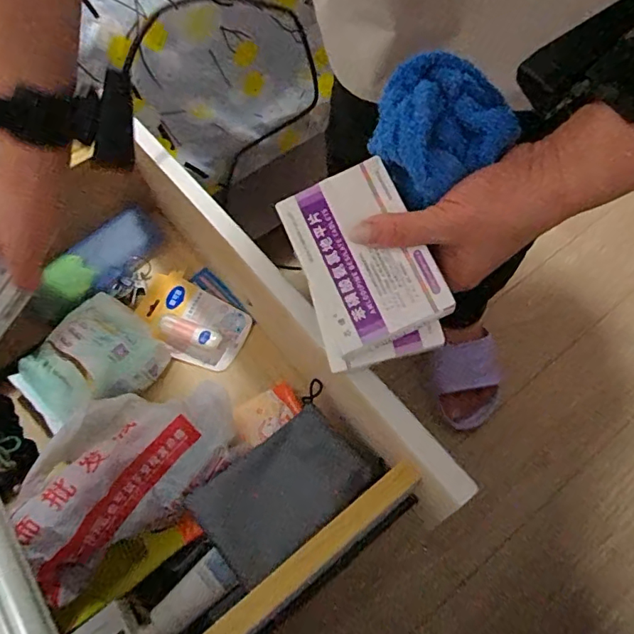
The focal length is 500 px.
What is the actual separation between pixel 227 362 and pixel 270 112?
1.182ft

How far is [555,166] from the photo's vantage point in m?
0.251

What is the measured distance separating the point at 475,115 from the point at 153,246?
1.191 feet

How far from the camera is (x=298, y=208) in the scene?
0.309m

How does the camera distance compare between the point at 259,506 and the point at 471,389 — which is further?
the point at 471,389

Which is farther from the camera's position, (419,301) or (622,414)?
(622,414)

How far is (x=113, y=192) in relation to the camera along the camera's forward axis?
0.540 meters

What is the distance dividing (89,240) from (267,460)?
12.00 inches

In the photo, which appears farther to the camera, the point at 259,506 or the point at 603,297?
the point at 603,297

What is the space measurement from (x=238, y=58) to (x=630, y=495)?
764 millimetres

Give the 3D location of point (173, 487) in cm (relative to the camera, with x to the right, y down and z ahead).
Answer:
(-10.4, 12.3, 36.1)

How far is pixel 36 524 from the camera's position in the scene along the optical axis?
0.319 m

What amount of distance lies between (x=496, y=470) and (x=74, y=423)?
1.849 feet

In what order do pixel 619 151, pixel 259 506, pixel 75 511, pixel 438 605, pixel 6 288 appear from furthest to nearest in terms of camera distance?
pixel 438 605 → pixel 6 288 → pixel 259 506 → pixel 75 511 → pixel 619 151

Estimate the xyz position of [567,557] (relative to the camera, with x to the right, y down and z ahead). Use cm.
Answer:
(32.6, 31.3, 64.8)

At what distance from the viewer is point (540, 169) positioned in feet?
0.838

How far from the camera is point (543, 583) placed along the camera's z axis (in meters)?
0.631

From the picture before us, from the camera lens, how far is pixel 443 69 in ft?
0.961

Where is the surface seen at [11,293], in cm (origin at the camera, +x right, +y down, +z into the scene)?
(-25.4, -2.0, 41.5)

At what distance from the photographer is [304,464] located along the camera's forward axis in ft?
1.238

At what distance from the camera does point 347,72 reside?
43.2 centimetres

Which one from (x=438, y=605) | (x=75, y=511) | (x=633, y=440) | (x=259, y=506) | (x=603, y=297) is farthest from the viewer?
(x=603, y=297)

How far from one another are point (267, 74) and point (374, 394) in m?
0.472
